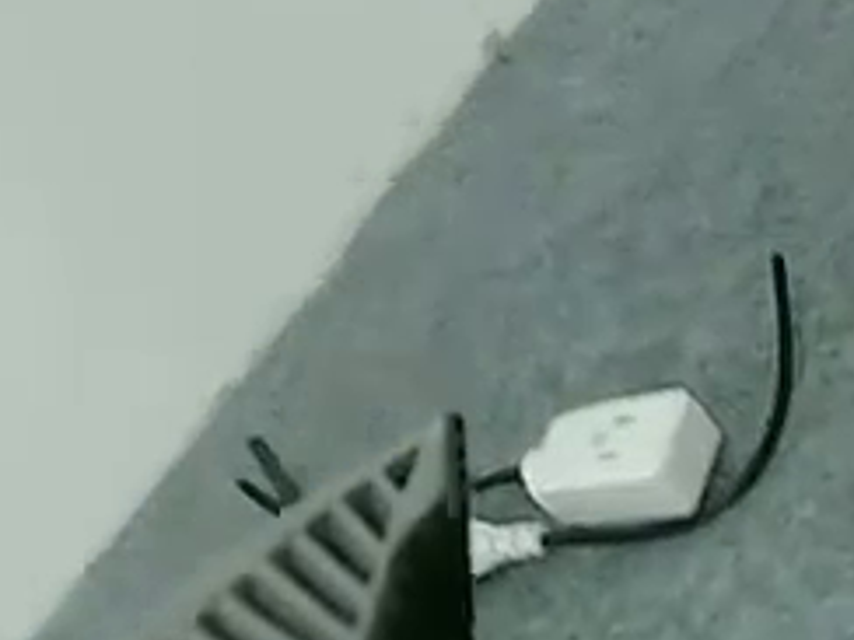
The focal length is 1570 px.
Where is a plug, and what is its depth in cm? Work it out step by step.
Location: (624, 459)
Edges: (619, 400), (619, 522)
Size in the image = 522 - 400 = 122 px
Physical size ≈ 3.3 cm
Distance = focal length × physical size / size in the image = 1570 × 3.3 / 122 = 42.5 cm
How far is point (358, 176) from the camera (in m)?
0.641
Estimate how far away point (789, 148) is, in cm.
51.6
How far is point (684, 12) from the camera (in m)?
0.621
